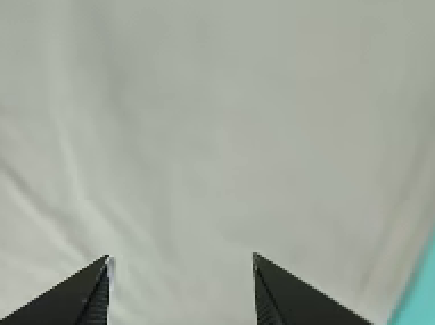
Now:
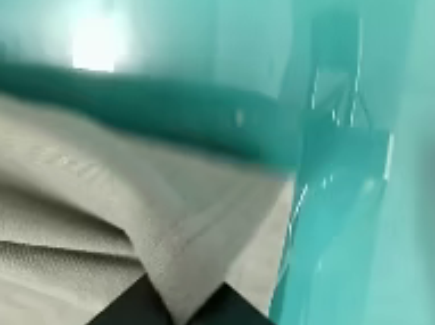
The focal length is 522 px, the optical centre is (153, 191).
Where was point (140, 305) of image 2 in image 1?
on the gripper
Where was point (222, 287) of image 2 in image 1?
on the gripper
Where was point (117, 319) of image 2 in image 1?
on the gripper
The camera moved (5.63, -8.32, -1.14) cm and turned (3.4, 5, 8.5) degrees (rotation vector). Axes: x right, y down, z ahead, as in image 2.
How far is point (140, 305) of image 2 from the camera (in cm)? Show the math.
Match in image 1: it moves with the camera, so can't triangulate
Estimated depth ≈ 12.6 cm
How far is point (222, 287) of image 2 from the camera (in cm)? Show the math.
Match in image 1: it moves with the camera, so can't triangulate
Estimated depth ≈ 13.9 cm
